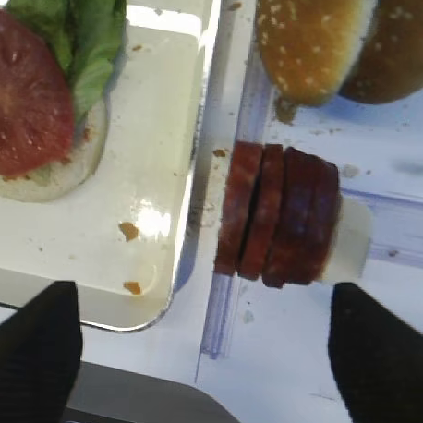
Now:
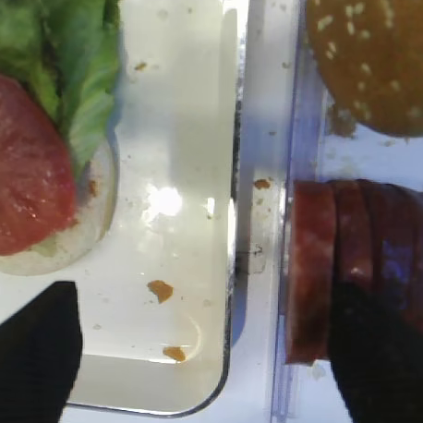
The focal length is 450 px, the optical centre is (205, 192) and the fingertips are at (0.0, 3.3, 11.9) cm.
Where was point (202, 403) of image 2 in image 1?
[149, 323]
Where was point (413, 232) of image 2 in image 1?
[314, 179]
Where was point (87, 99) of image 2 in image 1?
[93, 62]
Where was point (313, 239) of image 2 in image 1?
[241, 170]
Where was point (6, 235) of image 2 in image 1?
[13, 159]
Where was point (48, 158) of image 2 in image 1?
[57, 100]
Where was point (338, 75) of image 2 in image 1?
[268, 57]
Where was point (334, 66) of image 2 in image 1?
[266, 50]
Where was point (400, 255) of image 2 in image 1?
[302, 193]
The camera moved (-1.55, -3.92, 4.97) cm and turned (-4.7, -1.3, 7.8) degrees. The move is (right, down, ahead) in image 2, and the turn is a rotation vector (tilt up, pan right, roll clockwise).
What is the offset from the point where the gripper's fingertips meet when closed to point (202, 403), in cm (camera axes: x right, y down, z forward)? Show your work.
Match in image 1: (149, 323)
Lens distortion: small
With the camera's turn undone = (149, 323) rotated by (4.7, 1.3, -7.8) degrees = (176, 289)
Parallax in y = 289 - 403 = -114 px
Pixels from centre = 289 - 192 = 97 px
Depth = (focal length * move down - pixels from centre * move ahead) / parallax = (450 * (-3.92) - 97 * 4.97) / (-114) = (-1764 - 482.09) / (-114) = -2246.09 / (-114) = 19.7 cm
Right of the camera = (x - centre x) * depth / focal length = (202 - 205) * 19.7 / 450 = -0.1 cm
Down from the camera = (y - centre y) * depth / focal length = (403 - 192) * 19.7 / 450 = 9.2 cm
From the fingertips = (right, down, depth) - fingertips = (-0.1, 9.2, 19.7) - (0.0, 3.3, 11.9) = (-0.1, 5.9, 7.8) cm
Would the fingertips close on that exact spot? no
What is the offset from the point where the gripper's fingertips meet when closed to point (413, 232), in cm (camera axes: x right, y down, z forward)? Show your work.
Match in image 1: (314, 179)
Lens distortion: small
With the camera's turn undone = (314, 179) rotated by (4.7, 1.3, -7.8) degrees = (320, 126)
Parallax in y = 126 - 232 = -106 px
Pixels from centre = 126 - 192 = -66 px
Depth = (focal length * move down - pixels from centre * move ahead) / parallax = (450 * (-3.92) - (-66) * 4.97) / (-106) = (-1764 - (-328.02)) / (-106) = -1435.98 / (-106) = 13.5 cm
Right of the camera = (x - centre x) * depth / focal length = (413 - 205) * 13.5 / 450 = 6.2 cm
Down from the camera = (y - centre y) * depth / focal length = (232 - 192) * 13.5 / 450 = 1.2 cm
From the fingertips = (right, down, depth) - fingertips = (6.2, 1.2, 13.5) - (0.0, 3.3, 11.9) = (6.2, -2.1, 1.6) cm
Would the fingertips close on that exact spot? no
